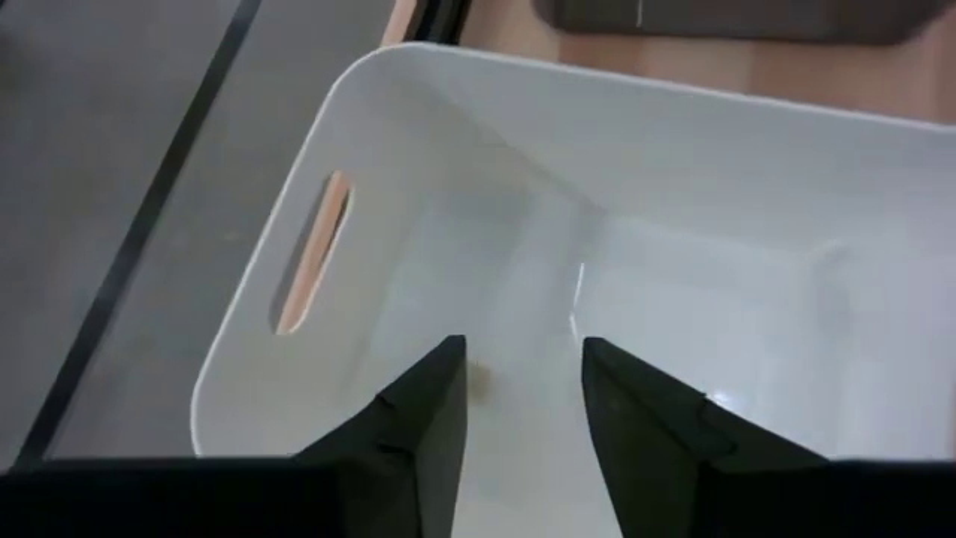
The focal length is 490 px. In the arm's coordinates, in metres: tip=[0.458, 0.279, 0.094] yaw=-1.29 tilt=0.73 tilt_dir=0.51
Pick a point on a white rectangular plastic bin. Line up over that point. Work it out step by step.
White rectangular plastic bin: pixel (708, 226)
Spot straight below the gripper: (553, 397)
Error right in the image ≈ 0.064 m
Error up in the image ≈ 0.062 m
Image right, in the arm's axes = (cos(yaw), sin(yaw)) = (cos(-1.29), sin(-1.29)) = (0.277, -0.961)
Image up, in the arm's axes = (-sin(yaw), cos(yaw)) = (0.961, 0.277)
Move = error right × image right + error up × image up = 0.064 × (0.277, -0.961) + 0.062 × (0.961, 0.277) = (0.077, -0.044) m
New position = tip + move = (0.458, 0.279) + (0.077, -0.044) = (0.535, 0.235) m
Distance to move = √(0.077² + (-0.044)²) = 0.089 m
Already lined up (within 0.02 m)? 0.089 ≥ 0.02, so no
